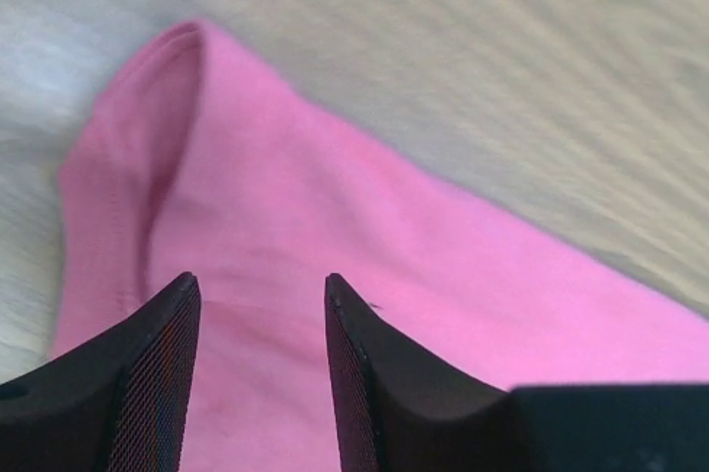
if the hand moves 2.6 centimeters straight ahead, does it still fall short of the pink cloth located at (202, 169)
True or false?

true

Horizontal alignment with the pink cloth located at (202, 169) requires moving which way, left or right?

left

